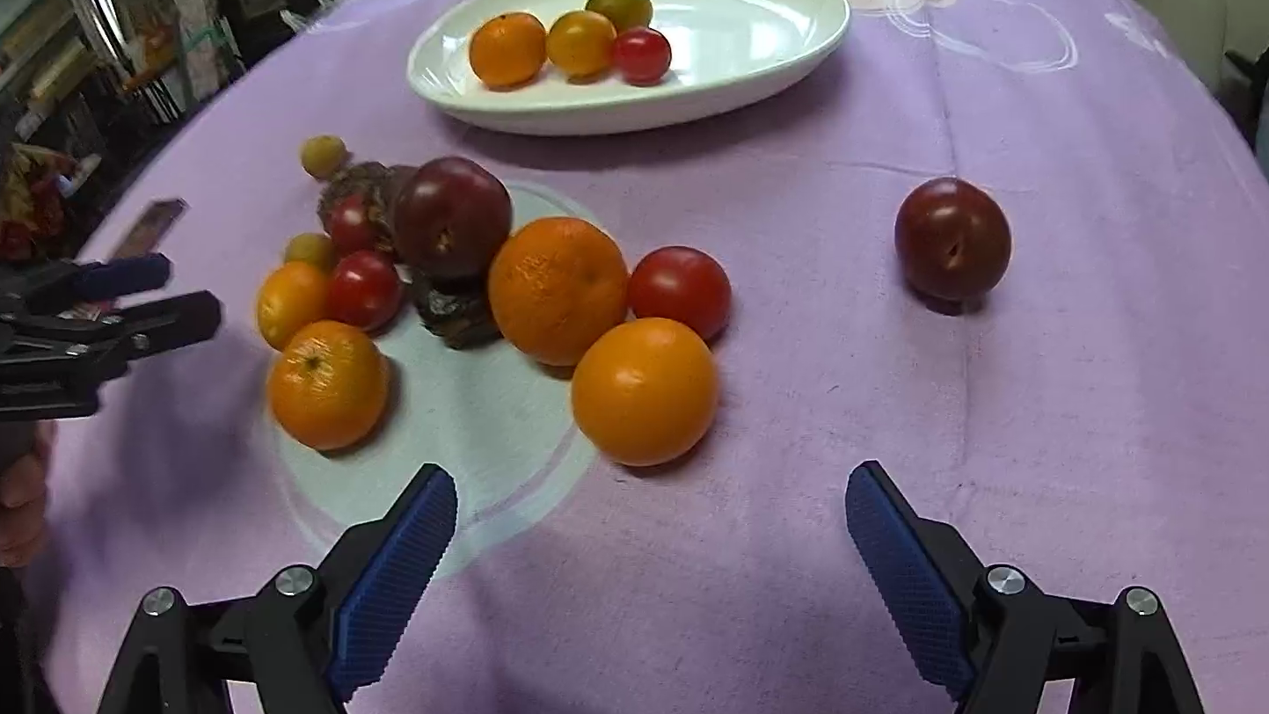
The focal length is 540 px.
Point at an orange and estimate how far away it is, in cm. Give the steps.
Position in the image: (647, 383)
Opposite edges: (595, 444), (700, 338)
Size in the image = √((700 - 595)² + (444 - 338)²) = 149 px
Physical size ≈ 3.8 cm
Distance = focal length · physical size / size in the image = 540 · 3.8 / 149 = 13.8 cm
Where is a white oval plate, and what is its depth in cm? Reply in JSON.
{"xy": [749, 22], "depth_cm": 29.6}
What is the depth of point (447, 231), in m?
0.148
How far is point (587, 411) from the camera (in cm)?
13.3
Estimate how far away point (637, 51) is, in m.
0.243
